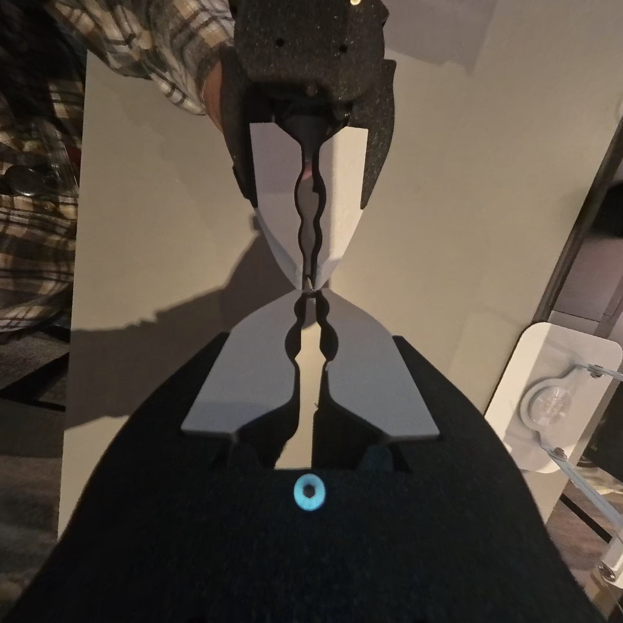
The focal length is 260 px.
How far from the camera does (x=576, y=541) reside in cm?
150.2

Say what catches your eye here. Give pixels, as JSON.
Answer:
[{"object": "small glint", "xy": [308, 287]}]

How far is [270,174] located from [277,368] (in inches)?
4.41

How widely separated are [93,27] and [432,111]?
0.350m

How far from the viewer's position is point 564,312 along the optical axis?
1.185 feet

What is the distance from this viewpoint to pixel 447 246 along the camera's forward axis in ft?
1.079

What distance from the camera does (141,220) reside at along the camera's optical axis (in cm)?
29.6

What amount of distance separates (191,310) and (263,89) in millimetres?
253

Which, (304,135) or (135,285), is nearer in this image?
(304,135)

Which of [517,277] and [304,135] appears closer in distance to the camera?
[304,135]

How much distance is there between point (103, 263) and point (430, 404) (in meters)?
0.368

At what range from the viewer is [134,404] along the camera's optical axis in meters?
0.344

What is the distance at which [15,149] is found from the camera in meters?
0.279

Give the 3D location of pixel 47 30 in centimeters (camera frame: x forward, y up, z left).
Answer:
(30.9, 33.2, 31.3)

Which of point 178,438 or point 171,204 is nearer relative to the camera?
point 178,438

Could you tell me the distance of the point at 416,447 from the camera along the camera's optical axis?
61 mm

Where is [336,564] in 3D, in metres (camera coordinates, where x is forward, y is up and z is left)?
(0.041, -0.039, -0.004)

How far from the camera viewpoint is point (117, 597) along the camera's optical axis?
3.7 cm
